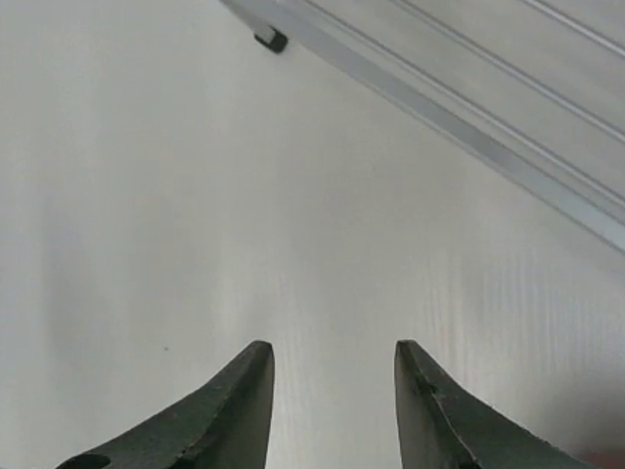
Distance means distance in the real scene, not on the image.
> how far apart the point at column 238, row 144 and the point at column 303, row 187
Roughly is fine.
About 0.05 m apart.
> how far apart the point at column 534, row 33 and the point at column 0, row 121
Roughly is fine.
About 0.35 m apart.
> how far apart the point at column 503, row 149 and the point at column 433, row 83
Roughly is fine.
About 0.11 m apart.
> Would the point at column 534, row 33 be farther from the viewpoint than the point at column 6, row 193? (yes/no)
No.
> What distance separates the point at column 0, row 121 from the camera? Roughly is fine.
Its depth is about 0.41 m.
